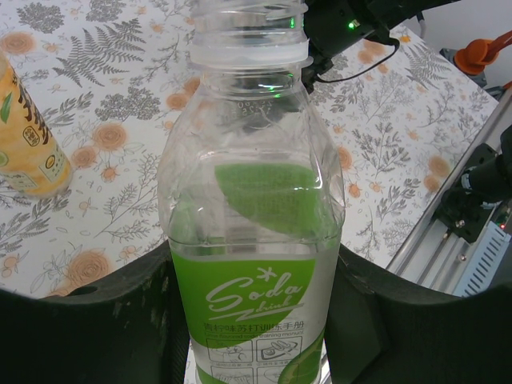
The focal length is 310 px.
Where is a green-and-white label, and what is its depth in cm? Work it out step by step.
Location: (257, 312)
Opposite edges: (187, 320), (325, 315)
Apparent size = √((325 - 187)² + (320 - 315)²) = 138 px
Physical size ≈ 4.5 cm
Distance from the camera = focal length × physical size / apparent size = 310 × 4.5 / 138 = 10.1 cm
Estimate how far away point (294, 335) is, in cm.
10.0
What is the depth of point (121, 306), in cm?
6.4
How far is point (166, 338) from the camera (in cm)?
9.2
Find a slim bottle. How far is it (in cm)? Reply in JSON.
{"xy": [251, 202], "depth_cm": 8.2}
